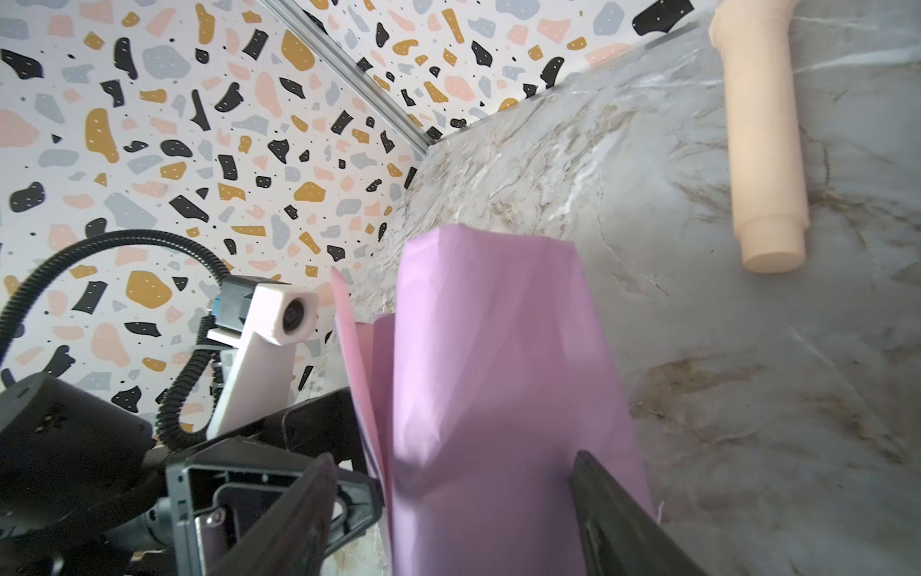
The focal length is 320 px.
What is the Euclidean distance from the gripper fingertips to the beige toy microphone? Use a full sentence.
From the fingertips, the distance to the beige toy microphone comes to 333 millimeters.
